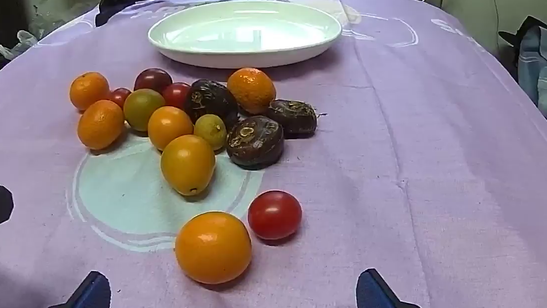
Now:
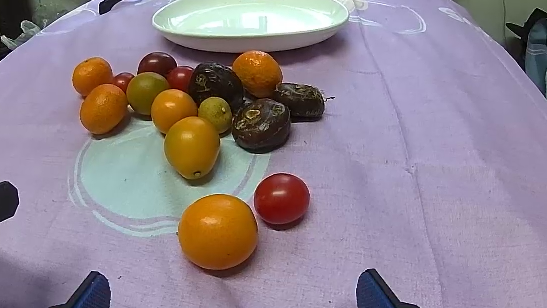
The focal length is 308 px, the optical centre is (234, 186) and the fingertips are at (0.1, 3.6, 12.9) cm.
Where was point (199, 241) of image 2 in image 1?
[196, 256]
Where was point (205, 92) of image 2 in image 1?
[200, 109]
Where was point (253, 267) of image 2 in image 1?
[248, 281]
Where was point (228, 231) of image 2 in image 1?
[224, 247]
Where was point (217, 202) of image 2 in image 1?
[213, 219]
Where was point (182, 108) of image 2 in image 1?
[178, 125]
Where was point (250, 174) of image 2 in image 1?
[244, 190]
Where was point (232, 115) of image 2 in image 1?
[227, 132]
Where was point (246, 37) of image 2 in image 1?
[241, 53]
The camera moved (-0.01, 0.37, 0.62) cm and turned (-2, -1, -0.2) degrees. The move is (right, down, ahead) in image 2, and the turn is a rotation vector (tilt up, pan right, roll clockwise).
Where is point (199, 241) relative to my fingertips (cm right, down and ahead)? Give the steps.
Same point in image 1: (196, 256)
Lens distortion: small
Corrected for the turn = (196, 256) rotated by (2, 1, 0.2) degrees = (201, 245)
Disparity in y = 245 - 241 = 4 px, too small to triangulate
Depth by eye ~ 14.2 cm
Right of the camera = (x - centre x) * depth / focal length = (199 - 234) * 14.2 / 308 = -1.6 cm
Down from the camera = (y - centre y) * depth / focal length = (241 - 186) * 14.2 / 308 = 2.5 cm
Offset = (right, down, depth) - fingertips = (-1.6, 2.5, 14.2) - (0.1, 3.6, 12.9) = (-1.7, -1.1, 1.3) cm
Would the fingertips close on that exact spot? no
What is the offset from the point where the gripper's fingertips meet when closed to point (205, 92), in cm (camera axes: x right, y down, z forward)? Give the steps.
Same point in image 1: (200, 109)
Lens distortion: small
Corrected for the turn = (200, 109) rotated by (2, 1, 0.2) degrees = (205, 98)
Disparity in y = 98 - 92 = 6 px, too small to triangulate
Depth by eye ~ 22.6 cm
Right of the camera ~ -2.3 cm
Down from the camera ~ -7.2 cm
Offset = (right, down, depth) - fingertips = (-2.3, -7.2, 22.6) - (0.1, 3.6, 12.9) = (-2.4, -10.8, 9.7) cm
Would the fingertips close on that exact spot? no
